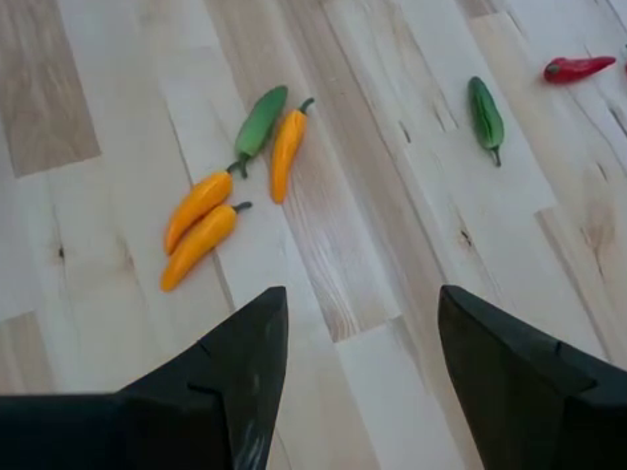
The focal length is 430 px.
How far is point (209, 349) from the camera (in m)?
0.072
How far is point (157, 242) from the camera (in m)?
0.238
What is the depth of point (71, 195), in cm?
23.7
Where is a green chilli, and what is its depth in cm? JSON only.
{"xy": [261, 120], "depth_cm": 25.5}
